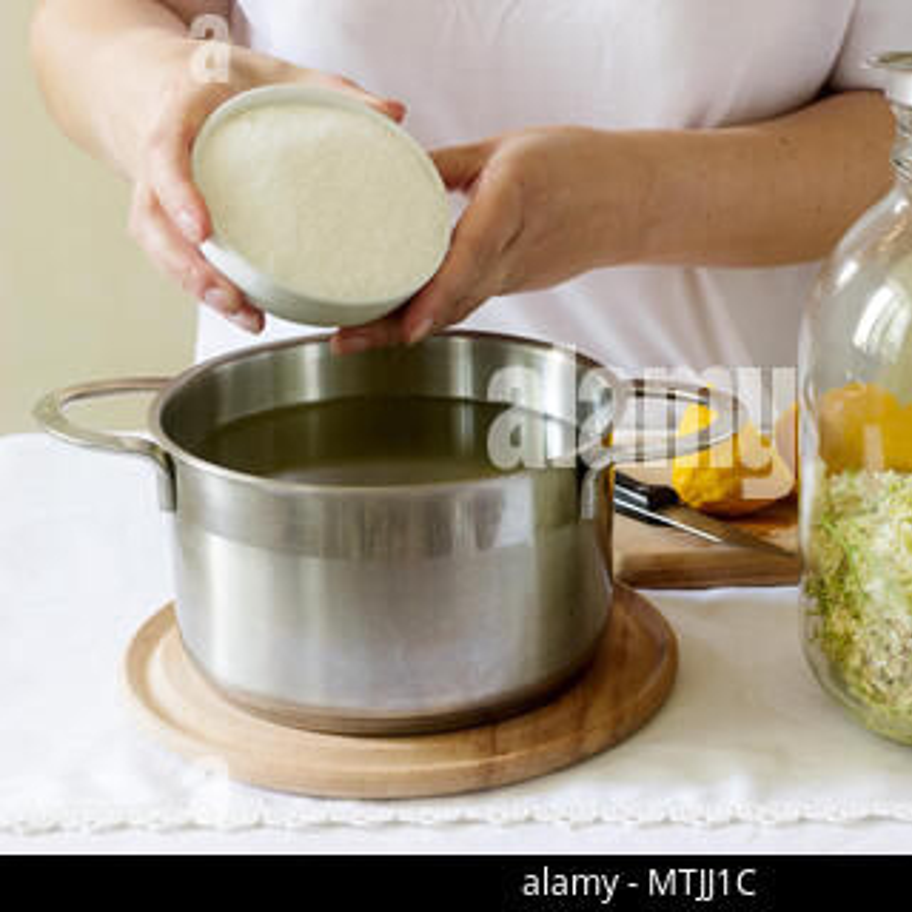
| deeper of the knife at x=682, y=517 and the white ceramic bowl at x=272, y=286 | knife |
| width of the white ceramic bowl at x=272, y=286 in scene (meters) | 0.10 |
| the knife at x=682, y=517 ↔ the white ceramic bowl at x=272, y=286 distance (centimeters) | 26 |
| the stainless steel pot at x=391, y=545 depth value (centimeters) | 94 |
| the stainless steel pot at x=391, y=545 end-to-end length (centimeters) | 26 |
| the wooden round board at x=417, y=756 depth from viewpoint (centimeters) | 97 |
